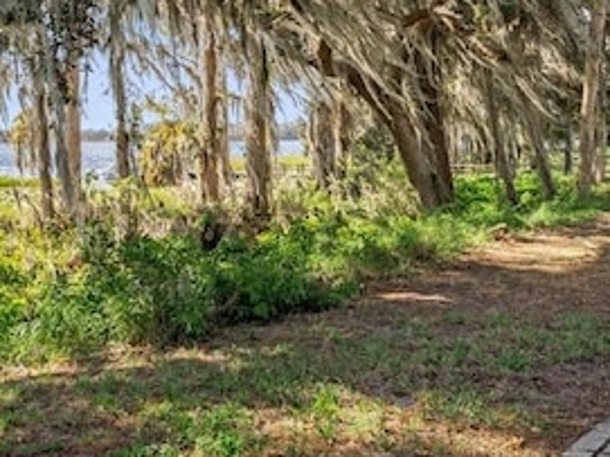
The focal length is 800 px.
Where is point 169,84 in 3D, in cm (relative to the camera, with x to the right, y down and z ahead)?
(-111, -119, 644)

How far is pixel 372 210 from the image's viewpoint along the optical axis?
9949mm

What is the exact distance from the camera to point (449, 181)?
445 inches

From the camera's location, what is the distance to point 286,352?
161 inches

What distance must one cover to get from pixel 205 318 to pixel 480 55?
6.26 m

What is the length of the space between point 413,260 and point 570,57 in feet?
17.2

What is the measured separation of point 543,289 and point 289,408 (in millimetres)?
3027

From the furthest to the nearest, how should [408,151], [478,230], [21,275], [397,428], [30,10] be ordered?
1. [408,151]
2. [478,230]
3. [21,275]
4. [30,10]
5. [397,428]

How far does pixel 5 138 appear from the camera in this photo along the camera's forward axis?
585 centimetres

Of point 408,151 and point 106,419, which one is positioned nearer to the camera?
point 106,419

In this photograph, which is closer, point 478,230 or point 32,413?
point 32,413

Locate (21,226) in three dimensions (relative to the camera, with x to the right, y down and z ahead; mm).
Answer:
(-3418, -32, 9476)

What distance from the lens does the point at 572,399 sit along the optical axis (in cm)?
326

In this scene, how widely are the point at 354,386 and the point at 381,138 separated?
8976 mm

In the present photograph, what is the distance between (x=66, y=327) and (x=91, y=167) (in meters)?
6.69

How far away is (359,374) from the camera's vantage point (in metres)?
3.61

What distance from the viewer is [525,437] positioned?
2832mm

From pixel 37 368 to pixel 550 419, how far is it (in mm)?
2486

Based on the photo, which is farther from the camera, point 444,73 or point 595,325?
point 444,73

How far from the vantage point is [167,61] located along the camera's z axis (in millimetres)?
6027

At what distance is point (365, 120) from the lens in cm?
1142

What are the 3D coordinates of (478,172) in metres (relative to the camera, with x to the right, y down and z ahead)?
(4.33, -1.46, 20.42)

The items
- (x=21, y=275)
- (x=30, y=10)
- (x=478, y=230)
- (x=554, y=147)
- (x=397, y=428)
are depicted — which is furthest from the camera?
(x=554, y=147)
